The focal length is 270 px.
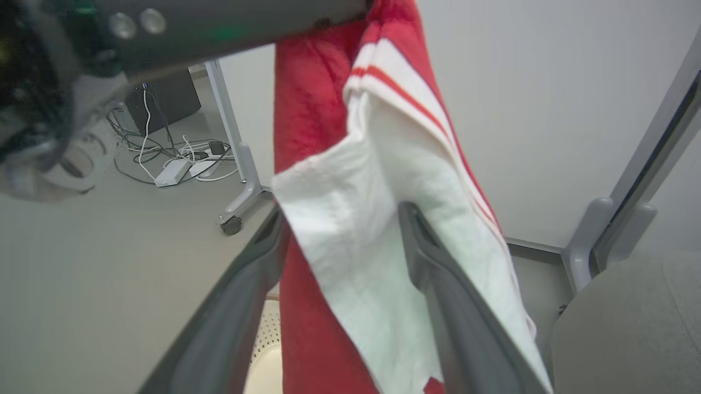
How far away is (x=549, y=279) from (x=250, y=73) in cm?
94.1

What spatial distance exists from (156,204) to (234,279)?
3.877 feet

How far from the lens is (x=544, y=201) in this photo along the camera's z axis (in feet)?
1.954

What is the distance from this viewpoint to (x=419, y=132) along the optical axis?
0.080 m

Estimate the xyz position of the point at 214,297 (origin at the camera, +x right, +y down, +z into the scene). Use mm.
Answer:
(-33, 26, 66)

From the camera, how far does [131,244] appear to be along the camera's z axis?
0.848 metres

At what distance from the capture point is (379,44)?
7.4cm

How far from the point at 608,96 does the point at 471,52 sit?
9.80 inches

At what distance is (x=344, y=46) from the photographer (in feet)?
0.260

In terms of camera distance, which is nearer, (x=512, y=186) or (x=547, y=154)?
(x=547, y=154)

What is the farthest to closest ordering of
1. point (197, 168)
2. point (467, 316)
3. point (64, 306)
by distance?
point (197, 168) > point (64, 306) > point (467, 316)

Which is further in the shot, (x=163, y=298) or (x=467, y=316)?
(x=163, y=298)

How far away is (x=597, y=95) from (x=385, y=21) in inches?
23.02

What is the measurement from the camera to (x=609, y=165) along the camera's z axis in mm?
503

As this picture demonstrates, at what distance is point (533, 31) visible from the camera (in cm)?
43.8

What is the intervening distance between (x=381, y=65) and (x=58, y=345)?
37.57 inches

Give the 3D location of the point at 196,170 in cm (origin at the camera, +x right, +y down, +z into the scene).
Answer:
(-67.2, -10.9, 117.9)

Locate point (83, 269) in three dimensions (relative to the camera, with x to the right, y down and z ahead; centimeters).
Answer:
(-79.9, 22.6, 77.3)

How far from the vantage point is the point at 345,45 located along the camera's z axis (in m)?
0.080

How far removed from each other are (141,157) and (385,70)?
5.494 feet

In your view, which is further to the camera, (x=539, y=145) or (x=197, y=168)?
(x=197, y=168)

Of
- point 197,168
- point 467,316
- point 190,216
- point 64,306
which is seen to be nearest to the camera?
point 467,316

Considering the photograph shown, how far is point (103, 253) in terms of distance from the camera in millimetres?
822
